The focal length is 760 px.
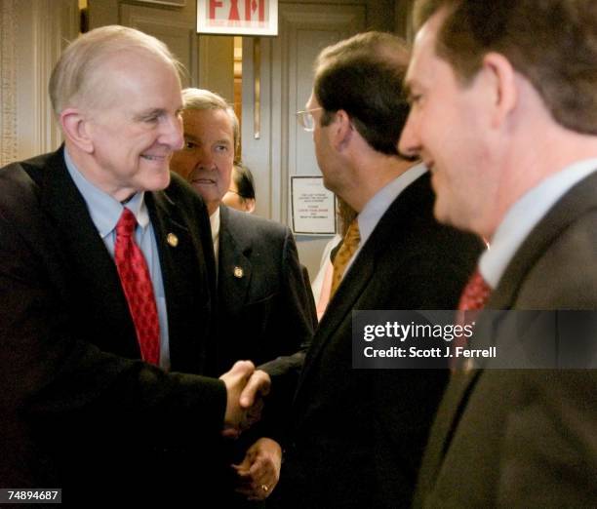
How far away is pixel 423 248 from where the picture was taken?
43.1 inches

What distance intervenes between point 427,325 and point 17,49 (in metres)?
2.54

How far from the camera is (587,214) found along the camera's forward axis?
1.86 ft

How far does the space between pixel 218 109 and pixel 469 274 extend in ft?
3.17

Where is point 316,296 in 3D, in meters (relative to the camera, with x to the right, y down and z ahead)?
(0.07, 0.16, 2.80)

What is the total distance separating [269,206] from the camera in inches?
157

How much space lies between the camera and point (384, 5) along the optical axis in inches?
155

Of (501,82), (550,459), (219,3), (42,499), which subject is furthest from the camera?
(219,3)

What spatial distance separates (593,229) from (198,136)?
4.48 feet

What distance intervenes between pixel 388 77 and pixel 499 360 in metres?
0.75

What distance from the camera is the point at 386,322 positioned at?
1.07 metres

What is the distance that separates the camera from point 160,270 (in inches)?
55.7

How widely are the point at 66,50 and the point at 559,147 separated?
971 mm

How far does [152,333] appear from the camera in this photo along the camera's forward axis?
1.37 metres

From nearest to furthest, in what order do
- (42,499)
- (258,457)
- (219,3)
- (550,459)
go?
(550,459) → (42,499) → (258,457) → (219,3)

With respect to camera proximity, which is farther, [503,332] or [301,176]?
[301,176]

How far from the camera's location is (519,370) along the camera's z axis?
0.58 meters

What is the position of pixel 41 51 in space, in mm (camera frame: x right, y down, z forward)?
(-1040, -823, 3086)

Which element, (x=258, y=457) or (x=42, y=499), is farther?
(x=258, y=457)

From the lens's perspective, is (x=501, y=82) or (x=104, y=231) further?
(x=104, y=231)

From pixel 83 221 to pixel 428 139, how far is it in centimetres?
72

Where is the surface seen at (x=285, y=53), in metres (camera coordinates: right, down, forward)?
(-0.07, -1.04, 3.95)

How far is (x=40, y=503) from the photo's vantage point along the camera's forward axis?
120cm
